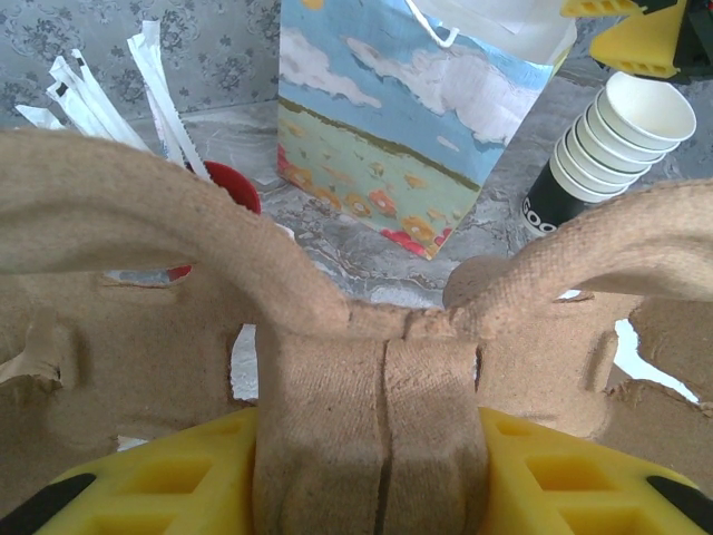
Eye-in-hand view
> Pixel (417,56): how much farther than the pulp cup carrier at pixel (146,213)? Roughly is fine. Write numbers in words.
Ten inches
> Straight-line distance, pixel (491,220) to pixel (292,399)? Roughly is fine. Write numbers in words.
Twenty-one inches
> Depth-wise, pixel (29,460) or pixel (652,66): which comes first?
Pixel (29,460)
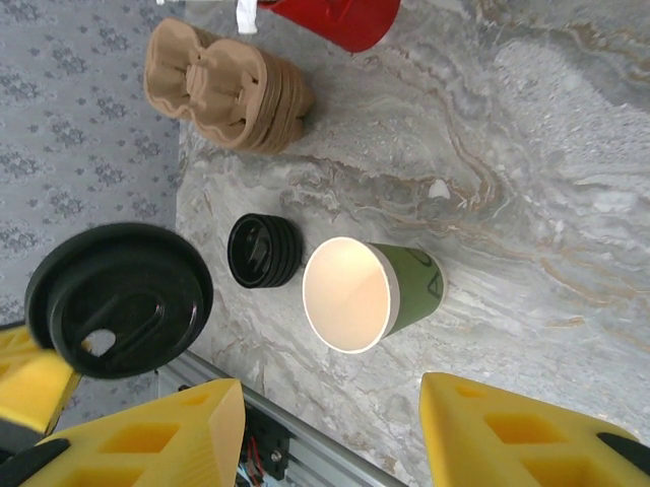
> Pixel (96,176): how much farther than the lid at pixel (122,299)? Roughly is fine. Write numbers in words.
Nineteen inches
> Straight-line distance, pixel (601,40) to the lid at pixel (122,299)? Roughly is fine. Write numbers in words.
Fourteen inches
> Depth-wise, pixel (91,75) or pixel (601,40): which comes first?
Pixel (601,40)
